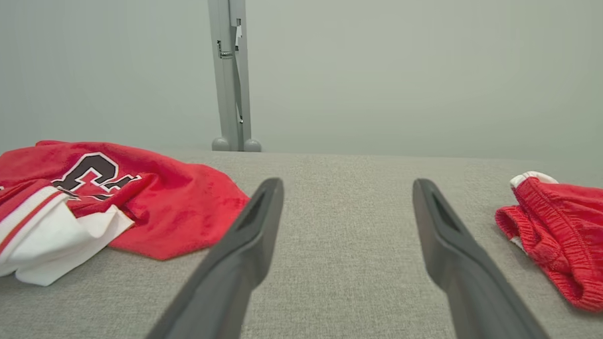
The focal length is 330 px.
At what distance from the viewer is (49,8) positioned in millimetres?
605

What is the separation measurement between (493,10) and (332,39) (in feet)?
1.024

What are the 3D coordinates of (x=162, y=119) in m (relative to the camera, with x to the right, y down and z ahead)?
(-0.287, -0.106, 0.706)

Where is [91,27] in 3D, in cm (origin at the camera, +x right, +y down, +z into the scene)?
(-38.1, -26.0, 62.0)

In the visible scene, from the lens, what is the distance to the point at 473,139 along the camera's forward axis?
70.5 cm

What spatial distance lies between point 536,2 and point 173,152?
2.255 feet

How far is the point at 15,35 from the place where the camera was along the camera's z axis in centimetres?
62.9

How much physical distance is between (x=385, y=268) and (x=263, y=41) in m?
0.523

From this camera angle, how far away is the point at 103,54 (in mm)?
643

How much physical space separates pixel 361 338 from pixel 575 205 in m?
0.202

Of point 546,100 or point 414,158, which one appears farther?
point 546,100

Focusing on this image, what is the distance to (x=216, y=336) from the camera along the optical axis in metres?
0.062

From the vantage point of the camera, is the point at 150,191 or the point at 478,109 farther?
the point at 478,109

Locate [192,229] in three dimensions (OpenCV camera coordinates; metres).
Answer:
(-0.083, 0.046, 0.260)

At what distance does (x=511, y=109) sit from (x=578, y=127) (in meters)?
0.182

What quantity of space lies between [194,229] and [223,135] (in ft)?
1.603

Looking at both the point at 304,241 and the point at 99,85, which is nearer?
the point at 304,241

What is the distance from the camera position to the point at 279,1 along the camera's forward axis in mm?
595

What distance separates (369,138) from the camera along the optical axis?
719 mm

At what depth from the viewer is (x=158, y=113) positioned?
70.0 centimetres

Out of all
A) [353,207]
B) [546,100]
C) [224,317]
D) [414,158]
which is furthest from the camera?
[546,100]

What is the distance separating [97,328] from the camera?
0.207 meters

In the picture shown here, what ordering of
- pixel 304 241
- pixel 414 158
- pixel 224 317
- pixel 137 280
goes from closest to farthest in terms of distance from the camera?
pixel 224 317 < pixel 137 280 < pixel 304 241 < pixel 414 158
